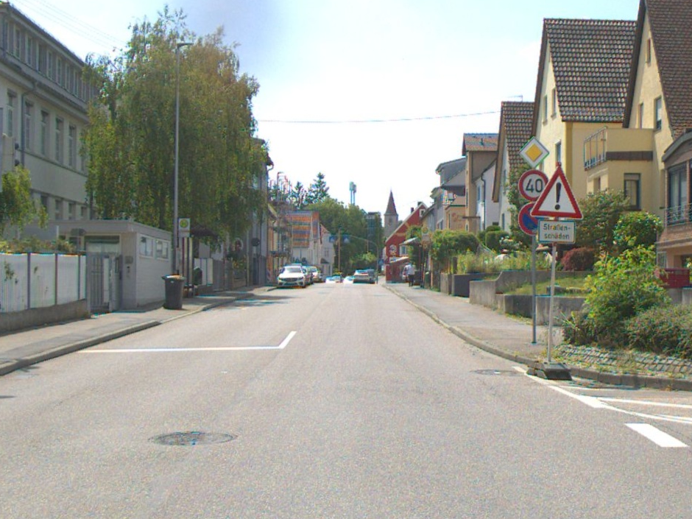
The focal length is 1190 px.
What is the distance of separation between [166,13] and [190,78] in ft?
14.2

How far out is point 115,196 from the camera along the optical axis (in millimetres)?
50757

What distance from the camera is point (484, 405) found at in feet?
42.1

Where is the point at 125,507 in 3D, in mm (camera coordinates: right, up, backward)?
(-1365, -1474, -7539)

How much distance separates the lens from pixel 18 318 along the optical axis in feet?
87.3

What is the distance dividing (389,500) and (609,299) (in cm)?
1114

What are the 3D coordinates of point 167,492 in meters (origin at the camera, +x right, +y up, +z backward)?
(-1.18, -1.47, -8.01)

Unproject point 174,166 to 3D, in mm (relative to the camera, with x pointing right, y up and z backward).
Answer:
(-7003, 3636, -49385)

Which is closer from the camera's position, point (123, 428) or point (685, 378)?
point (123, 428)

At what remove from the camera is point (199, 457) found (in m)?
9.37

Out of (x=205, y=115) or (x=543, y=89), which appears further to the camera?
(x=543, y=89)

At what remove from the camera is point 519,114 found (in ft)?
250

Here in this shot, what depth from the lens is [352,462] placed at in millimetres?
9042

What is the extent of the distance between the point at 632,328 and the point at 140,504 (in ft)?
37.4

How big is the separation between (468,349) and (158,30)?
34.0 m

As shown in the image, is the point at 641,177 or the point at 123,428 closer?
the point at 123,428

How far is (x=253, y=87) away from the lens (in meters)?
61.5

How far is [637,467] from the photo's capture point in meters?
8.65

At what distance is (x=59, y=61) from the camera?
2160 inches

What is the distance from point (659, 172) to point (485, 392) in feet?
102

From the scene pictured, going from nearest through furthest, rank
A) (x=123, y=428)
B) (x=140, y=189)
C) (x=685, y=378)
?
(x=123, y=428) < (x=685, y=378) < (x=140, y=189)

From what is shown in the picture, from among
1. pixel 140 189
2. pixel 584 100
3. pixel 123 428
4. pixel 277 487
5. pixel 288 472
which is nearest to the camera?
pixel 277 487

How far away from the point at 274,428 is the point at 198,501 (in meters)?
3.34
